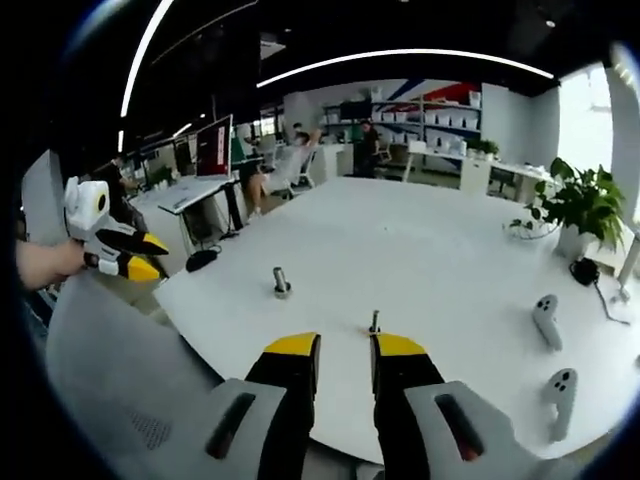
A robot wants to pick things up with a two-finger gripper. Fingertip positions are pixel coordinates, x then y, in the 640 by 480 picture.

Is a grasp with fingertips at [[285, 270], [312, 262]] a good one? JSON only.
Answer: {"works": false, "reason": "misses"}

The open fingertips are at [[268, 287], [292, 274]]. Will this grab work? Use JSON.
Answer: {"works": true}

